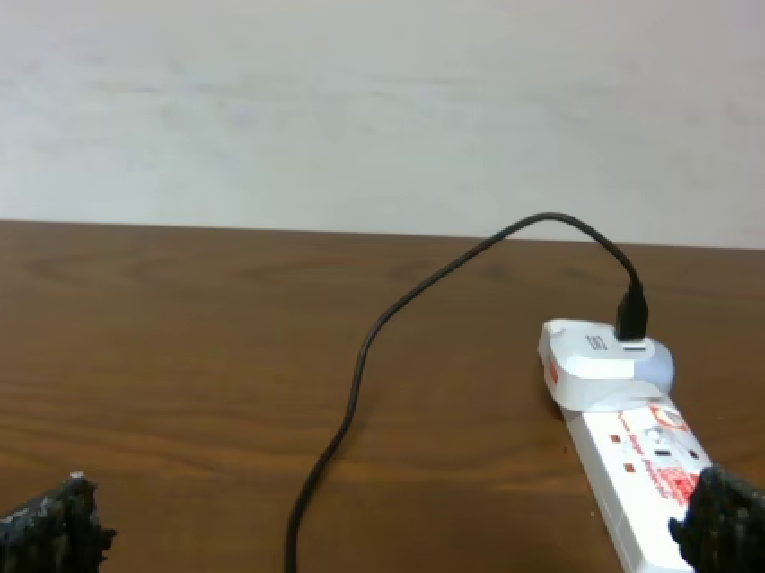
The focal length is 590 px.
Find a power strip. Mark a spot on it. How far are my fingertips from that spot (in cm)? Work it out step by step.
Where the fingertips would meet: pixel (379, 534), depth ~ 9.5 cm
Power strip: pixel (643, 457), depth ~ 30.2 cm
Ahead = object depth - fingertip depth = 30.2 - 9.5 = 20.7 cm
Right of the fingertips ~ 13.7 cm
Down from the fingertips ~ 3.6 cm
Distance = sqrt(ahead**2 + right**2 + down**2) = sqrt(20.7**2 + 13.7**2 + 3.6**2) = 25.1 cm
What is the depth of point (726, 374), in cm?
40.8
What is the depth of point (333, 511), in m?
0.301
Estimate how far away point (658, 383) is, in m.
0.328
